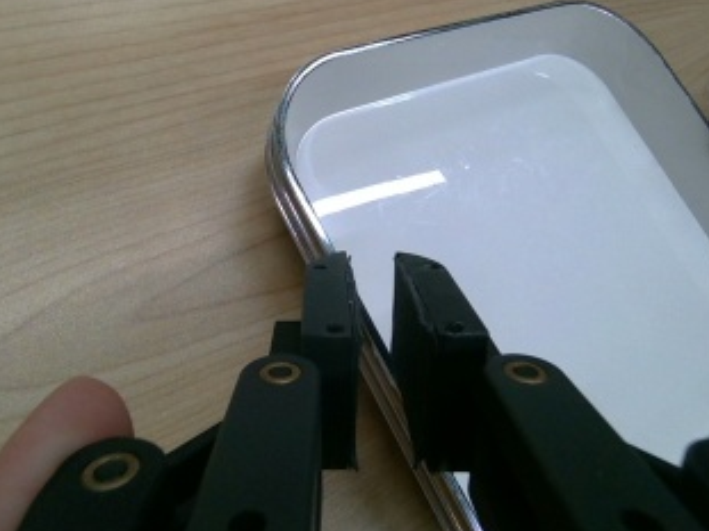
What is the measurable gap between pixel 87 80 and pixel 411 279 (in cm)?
11.2

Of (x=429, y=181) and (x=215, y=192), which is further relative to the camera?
(x=429, y=181)

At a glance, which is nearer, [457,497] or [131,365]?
[457,497]

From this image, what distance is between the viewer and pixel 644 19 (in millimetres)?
249

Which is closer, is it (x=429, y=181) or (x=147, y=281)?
(x=147, y=281)

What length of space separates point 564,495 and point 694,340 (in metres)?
0.171

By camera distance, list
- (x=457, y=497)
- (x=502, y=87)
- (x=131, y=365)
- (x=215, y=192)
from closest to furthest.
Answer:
(x=457, y=497)
(x=131, y=365)
(x=215, y=192)
(x=502, y=87)

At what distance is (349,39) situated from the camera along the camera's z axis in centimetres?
17.5

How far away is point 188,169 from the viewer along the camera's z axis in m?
0.137

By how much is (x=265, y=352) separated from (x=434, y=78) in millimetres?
105

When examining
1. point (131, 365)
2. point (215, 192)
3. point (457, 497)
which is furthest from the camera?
point (215, 192)

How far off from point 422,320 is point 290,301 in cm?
6.6

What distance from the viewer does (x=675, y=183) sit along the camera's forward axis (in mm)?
196

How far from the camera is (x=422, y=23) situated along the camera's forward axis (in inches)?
7.53

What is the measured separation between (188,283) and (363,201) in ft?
0.181

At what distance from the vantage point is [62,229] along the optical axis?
0.120 metres

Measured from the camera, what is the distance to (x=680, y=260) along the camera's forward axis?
19.3cm

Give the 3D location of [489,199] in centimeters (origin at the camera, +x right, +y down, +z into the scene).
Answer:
(4.5, -2.2, 16.9)

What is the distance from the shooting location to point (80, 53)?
0.137 metres

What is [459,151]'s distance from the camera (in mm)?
169

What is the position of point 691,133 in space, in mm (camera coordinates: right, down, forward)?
(122, -48, 184)

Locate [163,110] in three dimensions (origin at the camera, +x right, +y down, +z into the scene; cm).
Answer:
(-5.6, -4.5, 14.0)
